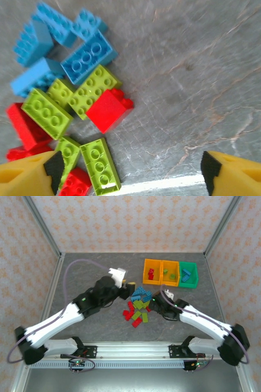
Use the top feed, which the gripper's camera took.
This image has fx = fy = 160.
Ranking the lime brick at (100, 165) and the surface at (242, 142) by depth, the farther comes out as the lime brick at (100, 165).
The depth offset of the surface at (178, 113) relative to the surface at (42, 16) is -3.2 cm.
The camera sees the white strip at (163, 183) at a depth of 18.7 cm.
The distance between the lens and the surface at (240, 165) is 7.1 cm.
